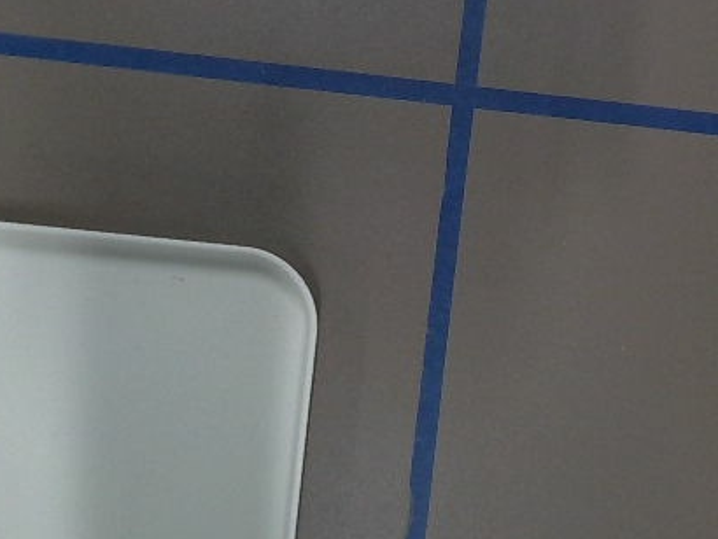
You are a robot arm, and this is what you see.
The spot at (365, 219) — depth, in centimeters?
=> 37.4 centimeters
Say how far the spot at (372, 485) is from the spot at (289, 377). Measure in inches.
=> 2.5 inches
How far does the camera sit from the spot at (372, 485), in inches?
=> 14.9 inches
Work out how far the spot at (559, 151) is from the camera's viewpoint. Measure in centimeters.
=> 37.1 centimeters
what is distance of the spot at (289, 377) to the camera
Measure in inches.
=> 14.7 inches
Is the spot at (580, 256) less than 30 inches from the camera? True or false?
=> true
